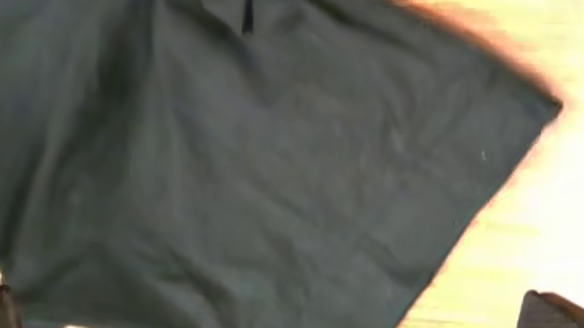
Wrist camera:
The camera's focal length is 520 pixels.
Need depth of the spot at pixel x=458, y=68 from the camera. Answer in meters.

Around 0.264 m.

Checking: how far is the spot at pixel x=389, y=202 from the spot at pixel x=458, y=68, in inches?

Approximately 3.4 in.

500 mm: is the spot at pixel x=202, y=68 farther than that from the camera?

no

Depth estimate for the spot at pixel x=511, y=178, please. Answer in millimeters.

It's roughly 285 mm from the lens.

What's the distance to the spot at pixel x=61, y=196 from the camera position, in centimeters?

I'd estimate 35.6 cm.

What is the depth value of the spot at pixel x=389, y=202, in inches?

Depth: 12.0 in.

